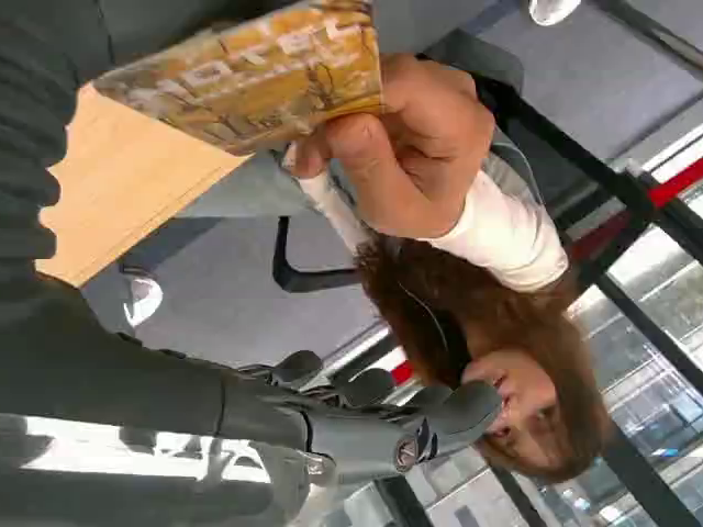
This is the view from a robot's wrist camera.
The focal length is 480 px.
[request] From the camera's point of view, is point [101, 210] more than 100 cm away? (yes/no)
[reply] No.
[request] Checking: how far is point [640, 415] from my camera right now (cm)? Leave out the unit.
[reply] 286.1
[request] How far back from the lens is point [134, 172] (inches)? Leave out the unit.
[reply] 20.6
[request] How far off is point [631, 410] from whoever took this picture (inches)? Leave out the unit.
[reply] 113.5
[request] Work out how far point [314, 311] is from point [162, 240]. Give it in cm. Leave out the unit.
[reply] 127.6
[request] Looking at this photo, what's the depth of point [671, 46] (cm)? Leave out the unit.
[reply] 124.3
